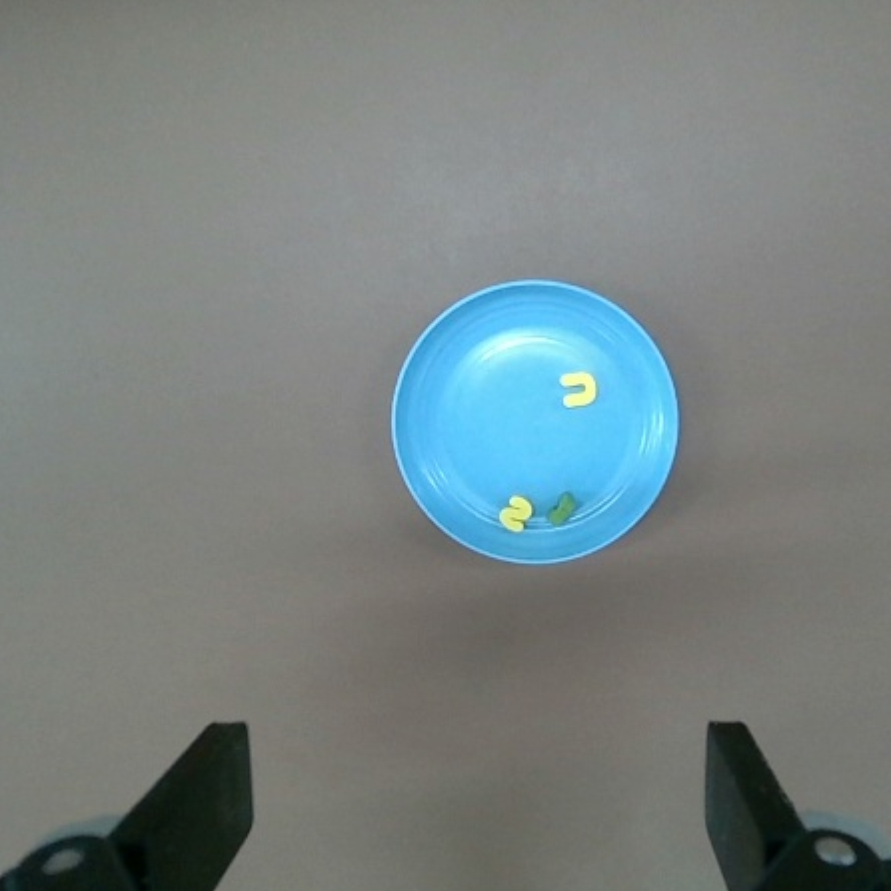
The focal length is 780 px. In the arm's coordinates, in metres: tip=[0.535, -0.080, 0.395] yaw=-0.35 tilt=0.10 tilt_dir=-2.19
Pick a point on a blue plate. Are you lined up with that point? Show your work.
Blue plate: at (486, 432)
Where the gripper would land: (530, 432)
Error right in the image: about -0.031 m
Error up in the image: about 0.000 m
Image right, in the arm's axes = (cos(yaw), sin(yaw)) = (cos(-0.35), sin(-0.35)) = (0.939, -0.343)
Image up, in the arm's axes = (-sin(yaw), cos(yaw)) = (0.343, 0.939)
Move = error right * image right + error up * image up = -0.031 * (0.939, -0.343) + 0.000 * (0.343, 0.939) = (-0.029, 0.011) m
Target = tip + move = (0.535, -0.080) + (-0.029, 0.011) = (0.506, -0.069) m
Distance to move = sqrt((-0.029)^2 + 0.011^2) = 0.031 m
Lined up (within 0.02 m)? 0.031 >= 0.02, so no
